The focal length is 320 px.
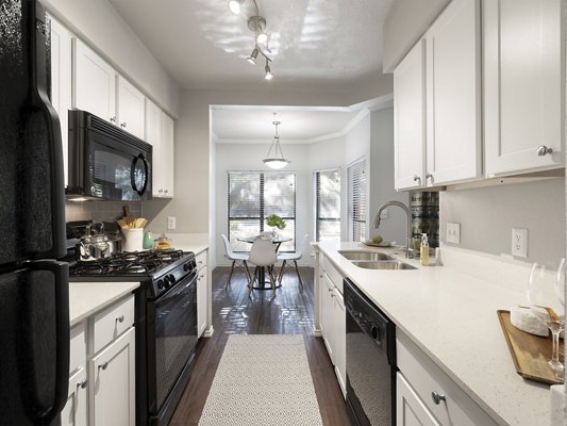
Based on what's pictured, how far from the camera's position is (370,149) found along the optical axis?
4311 millimetres

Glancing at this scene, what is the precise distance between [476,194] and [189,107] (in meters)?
2.80

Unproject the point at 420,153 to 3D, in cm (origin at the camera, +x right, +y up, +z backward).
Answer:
(75, 32, -177)

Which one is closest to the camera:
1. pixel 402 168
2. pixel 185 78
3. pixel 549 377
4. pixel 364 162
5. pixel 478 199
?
pixel 549 377

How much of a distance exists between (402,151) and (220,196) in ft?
16.2

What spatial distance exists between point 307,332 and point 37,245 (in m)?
3.01

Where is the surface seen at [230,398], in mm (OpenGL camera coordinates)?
(-359, -1250, -2171)

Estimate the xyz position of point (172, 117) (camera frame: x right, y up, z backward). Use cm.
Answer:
(-113, 97, -328)

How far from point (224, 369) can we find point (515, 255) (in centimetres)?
215

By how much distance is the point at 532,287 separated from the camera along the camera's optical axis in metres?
0.99

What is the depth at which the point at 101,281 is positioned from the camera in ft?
5.32

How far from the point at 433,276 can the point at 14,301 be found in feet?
5.70

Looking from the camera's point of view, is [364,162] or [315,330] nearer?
[315,330]

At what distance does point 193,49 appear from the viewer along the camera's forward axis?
8.71 ft

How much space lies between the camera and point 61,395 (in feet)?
2.13

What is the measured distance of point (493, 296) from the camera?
1371 mm

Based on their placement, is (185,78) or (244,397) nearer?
(244,397)

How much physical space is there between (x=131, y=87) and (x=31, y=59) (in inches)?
79.3

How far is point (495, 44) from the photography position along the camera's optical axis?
116 centimetres

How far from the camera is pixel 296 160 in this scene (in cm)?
659

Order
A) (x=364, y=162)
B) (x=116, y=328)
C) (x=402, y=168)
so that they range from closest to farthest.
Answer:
(x=116, y=328) → (x=402, y=168) → (x=364, y=162)

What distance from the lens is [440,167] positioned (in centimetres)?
155

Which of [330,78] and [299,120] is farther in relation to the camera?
[299,120]
